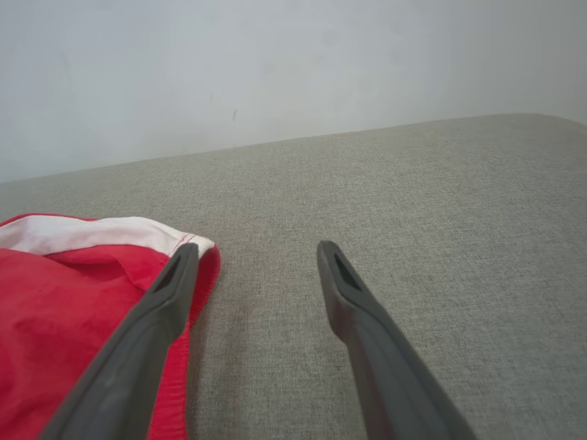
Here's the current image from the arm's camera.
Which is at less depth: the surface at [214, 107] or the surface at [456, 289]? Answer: the surface at [456, 289]
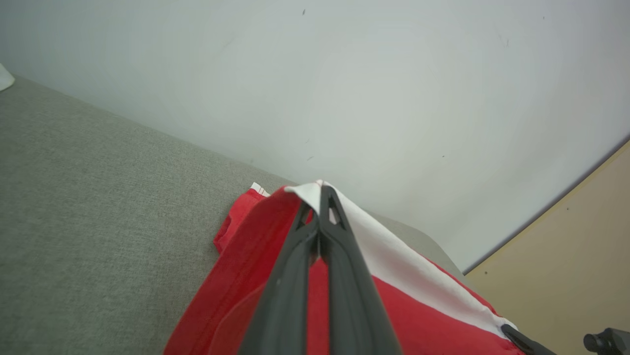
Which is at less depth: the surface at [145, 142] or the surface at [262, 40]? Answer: the surface at [145, 142]
